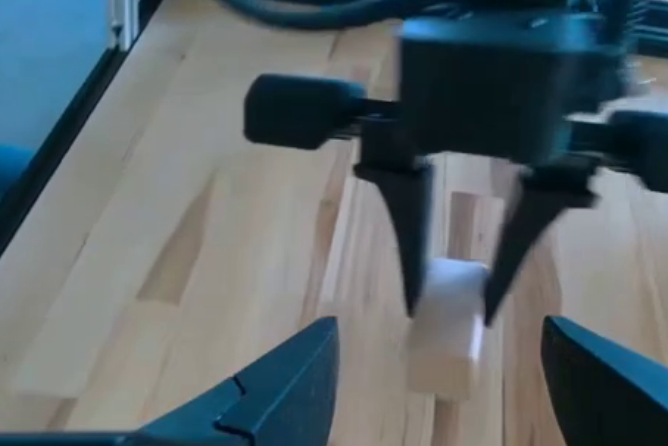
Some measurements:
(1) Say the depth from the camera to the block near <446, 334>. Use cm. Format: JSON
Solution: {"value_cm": 21.5}
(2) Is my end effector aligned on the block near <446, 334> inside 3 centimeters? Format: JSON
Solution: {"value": false}
